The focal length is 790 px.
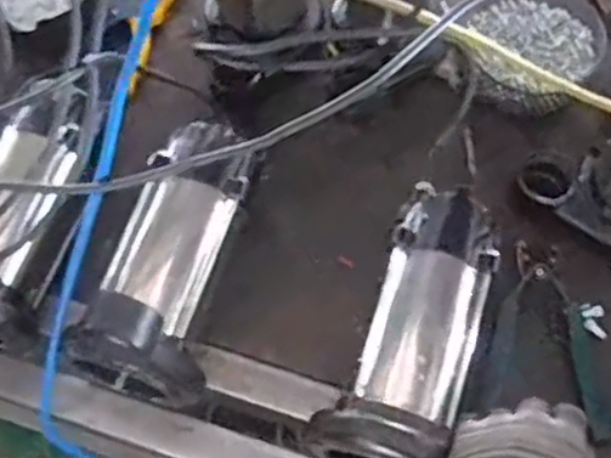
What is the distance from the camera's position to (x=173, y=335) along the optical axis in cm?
60.7

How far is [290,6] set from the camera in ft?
2.716

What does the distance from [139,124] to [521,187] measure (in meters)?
0.374

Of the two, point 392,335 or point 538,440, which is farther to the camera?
point 392,335

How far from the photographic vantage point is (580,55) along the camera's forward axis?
2.715 ft

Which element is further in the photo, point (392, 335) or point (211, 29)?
point (211, 29)

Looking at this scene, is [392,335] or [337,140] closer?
[392,335]

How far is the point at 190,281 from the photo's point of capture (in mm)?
664

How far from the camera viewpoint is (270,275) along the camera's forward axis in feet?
2.540

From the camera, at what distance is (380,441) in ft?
1.843

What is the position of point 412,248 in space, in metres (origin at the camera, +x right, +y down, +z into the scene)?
(0.086, 0.017, 0.650)

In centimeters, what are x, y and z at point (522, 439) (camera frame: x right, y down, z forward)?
(15.2, 14.8, 55.6)

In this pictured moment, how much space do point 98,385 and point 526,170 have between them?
0.434 meters

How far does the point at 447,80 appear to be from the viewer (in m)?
0.823

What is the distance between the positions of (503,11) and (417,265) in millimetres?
344

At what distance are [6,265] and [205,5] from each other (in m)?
0.355

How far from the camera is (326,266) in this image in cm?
78.9

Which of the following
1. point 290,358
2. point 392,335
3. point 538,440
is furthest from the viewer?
point 290,358

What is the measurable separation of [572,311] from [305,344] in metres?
0.248

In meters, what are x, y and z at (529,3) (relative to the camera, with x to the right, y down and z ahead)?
(0.231, -0.234, 0.857)

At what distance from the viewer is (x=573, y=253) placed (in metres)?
0.737

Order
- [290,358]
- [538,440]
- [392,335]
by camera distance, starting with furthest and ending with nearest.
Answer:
[290,358]
[392,335]
[538,440]

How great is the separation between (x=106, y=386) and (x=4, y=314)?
0.107 metres
